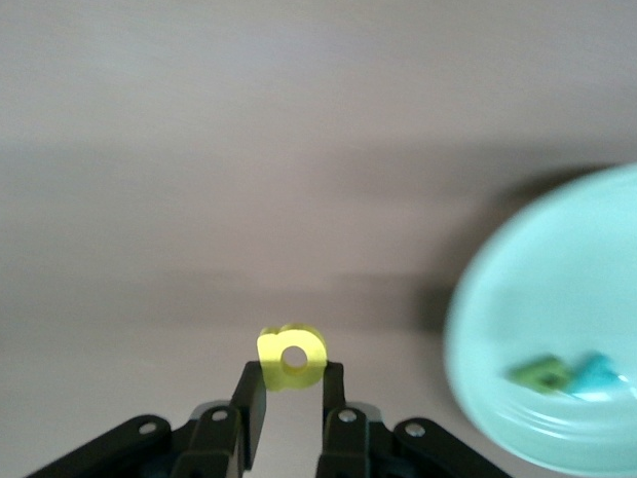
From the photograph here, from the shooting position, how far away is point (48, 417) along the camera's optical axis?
0.31 meters

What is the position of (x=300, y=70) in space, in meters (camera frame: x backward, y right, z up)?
(-0.213, -0.010, 0.090)

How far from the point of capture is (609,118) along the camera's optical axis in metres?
0.20

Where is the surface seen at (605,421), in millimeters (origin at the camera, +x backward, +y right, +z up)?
(-255, 188, -120)

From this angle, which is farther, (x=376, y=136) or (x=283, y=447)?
(x=283, y=447)

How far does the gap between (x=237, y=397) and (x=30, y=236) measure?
0.22 meters

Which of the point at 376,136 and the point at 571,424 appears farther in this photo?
the point at 571,424

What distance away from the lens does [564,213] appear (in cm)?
21.3

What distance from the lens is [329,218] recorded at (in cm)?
23.8

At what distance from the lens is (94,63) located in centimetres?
22.3

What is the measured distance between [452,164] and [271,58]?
0.375 feet

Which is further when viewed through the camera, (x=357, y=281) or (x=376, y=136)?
(x=357, y=281)

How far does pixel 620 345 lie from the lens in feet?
0.79

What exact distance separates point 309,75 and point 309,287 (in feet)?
0.41

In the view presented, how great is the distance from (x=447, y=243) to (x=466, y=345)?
0.207ft

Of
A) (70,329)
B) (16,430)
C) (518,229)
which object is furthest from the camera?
(16,430)

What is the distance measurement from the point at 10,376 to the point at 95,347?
0.08 meters

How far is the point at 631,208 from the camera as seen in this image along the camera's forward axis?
0.692ft

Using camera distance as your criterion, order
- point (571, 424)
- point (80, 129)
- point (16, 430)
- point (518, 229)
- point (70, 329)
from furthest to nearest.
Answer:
point (16, 430), point (70, 329), point (571, 424), point (80, 129), point (518, 229)

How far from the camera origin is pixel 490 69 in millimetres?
204

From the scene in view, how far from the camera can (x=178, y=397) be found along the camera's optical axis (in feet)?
0.96

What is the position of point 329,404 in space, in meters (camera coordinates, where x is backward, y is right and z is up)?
(-0.126, 0.003, -0.053)

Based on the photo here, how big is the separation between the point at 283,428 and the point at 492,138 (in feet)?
0.79
